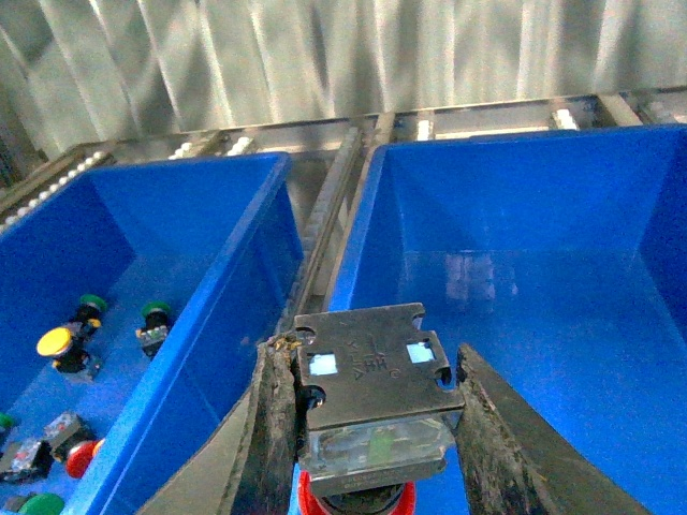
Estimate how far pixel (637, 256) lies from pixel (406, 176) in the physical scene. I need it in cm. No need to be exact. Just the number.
32

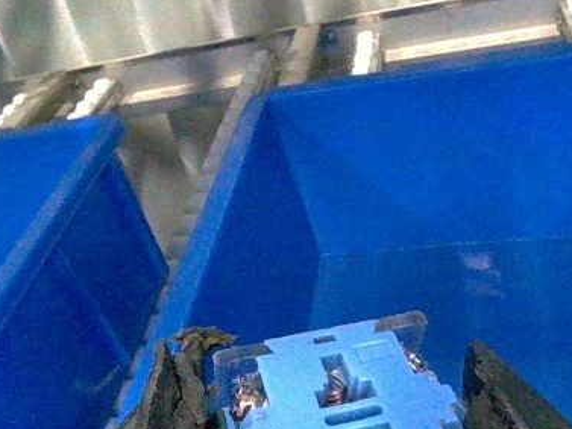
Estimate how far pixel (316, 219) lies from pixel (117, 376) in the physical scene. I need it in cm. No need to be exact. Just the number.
21

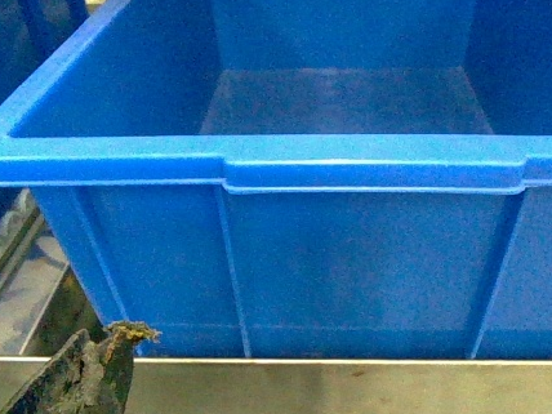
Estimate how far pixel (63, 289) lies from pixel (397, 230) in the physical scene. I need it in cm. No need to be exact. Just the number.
25

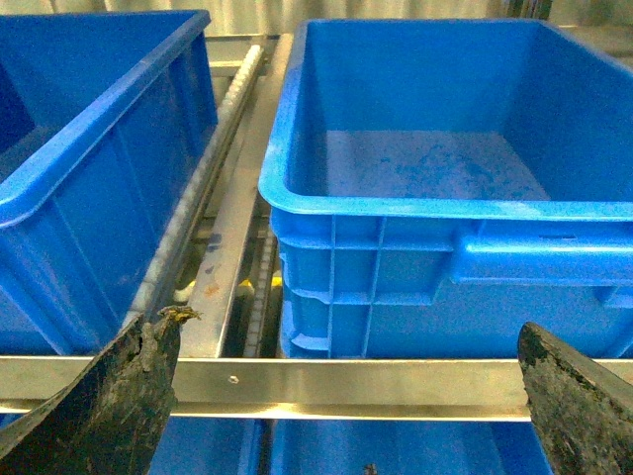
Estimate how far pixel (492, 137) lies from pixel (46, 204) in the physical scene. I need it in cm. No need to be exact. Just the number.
61

